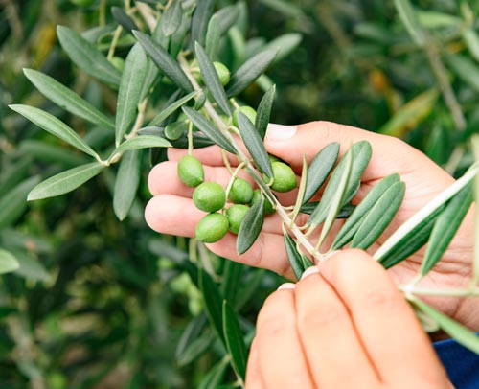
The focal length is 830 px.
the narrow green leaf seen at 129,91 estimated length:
6.0 cm
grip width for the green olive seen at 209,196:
1.5 cm
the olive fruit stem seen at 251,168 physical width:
0.4 cm
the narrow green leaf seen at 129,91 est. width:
1.3 cm
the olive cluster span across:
5.7 cm
